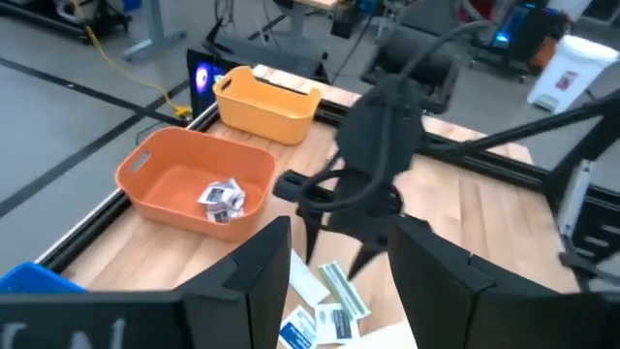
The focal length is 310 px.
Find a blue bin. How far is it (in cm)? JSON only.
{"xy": [29, 279], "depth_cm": 33.8}
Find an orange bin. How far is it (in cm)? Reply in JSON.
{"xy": [184, 159], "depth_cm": 53.2}
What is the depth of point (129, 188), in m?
0.437
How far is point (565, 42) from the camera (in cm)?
272.2
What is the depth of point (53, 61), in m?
2.175
